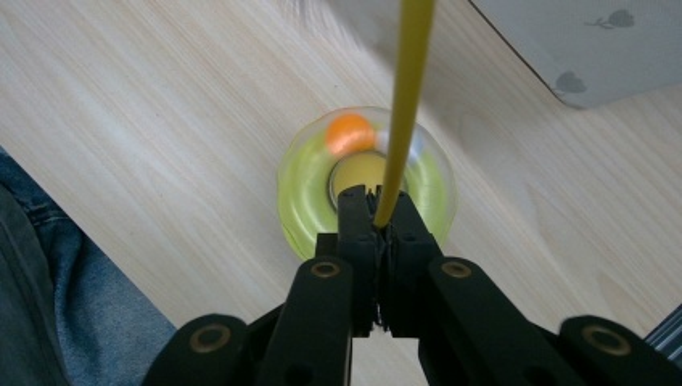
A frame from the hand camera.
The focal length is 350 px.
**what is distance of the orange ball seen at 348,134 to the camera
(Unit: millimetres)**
The depth is 161 mm.

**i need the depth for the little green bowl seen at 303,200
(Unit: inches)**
The camera is 6.3 in from the little green bowl seen at 303,200.

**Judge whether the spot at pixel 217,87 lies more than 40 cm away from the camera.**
nope

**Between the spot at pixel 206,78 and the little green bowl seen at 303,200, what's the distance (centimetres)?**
14.5 cm

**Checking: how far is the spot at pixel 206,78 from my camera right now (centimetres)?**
Close to 24.9 cm.

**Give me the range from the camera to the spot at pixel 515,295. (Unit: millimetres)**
The camera is 254 mm from the spot at pixel 515,295.

